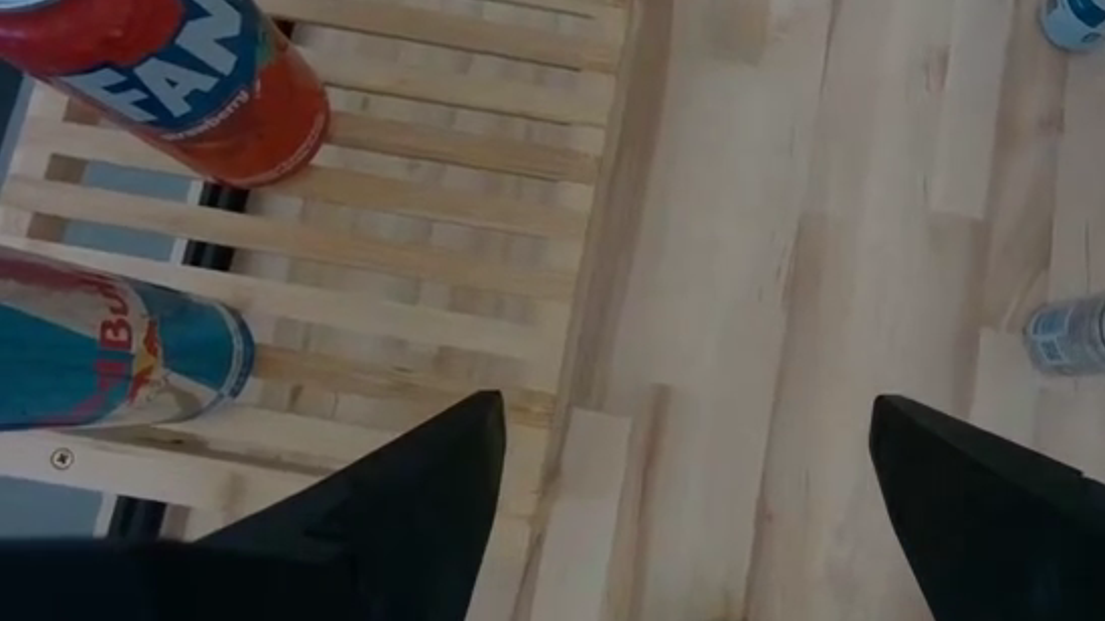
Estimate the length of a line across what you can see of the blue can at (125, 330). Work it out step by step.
True size ≈ 5.0 cm
Edge pixels: (125, 277), (125, 426)
Size in pixels = 426 - 277 = 149 px
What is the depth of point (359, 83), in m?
0.29
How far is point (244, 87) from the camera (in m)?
0.23
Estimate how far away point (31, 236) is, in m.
0.28
